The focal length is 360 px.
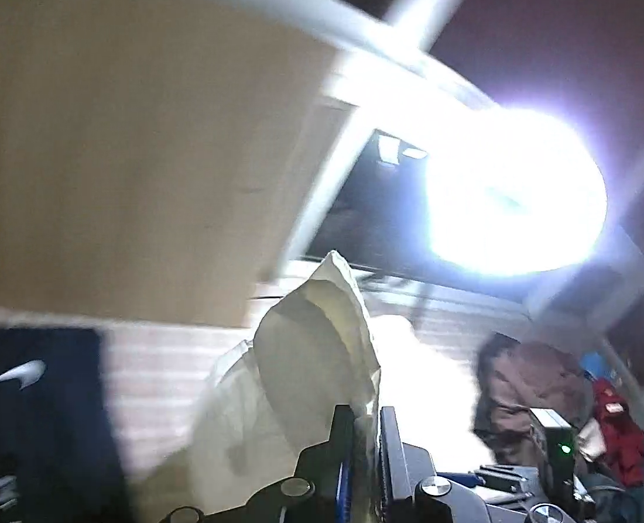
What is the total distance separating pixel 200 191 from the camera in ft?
1.43

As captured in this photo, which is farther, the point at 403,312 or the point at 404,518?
the point at 403,312

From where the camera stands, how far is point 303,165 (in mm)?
444

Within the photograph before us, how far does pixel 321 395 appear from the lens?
12.9cm

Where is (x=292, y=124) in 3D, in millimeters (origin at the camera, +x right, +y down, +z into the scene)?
(-39, -166, 414)

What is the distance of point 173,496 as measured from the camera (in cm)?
30.1

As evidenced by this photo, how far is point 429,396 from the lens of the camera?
1.886 ft

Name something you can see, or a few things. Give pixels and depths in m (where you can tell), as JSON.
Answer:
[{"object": "bright lamp", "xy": [513, 188]}, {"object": "folded navy garment", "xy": [10, 422]}, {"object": "bunched white cloth", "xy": [308, 352], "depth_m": 0.137}]

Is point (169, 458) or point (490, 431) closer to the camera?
point (169, 458)

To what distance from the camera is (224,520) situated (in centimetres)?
6.2

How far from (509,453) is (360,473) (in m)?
0.60

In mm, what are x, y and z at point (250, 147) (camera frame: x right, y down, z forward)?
(-88, -140, 420)

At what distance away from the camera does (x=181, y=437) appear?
0.36 meters

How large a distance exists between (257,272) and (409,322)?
1.213ft

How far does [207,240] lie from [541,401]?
0.64 meters

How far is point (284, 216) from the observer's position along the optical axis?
0.48 metres

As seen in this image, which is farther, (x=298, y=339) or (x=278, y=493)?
(x=298, y=339)

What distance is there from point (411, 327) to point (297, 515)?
2.249 ft
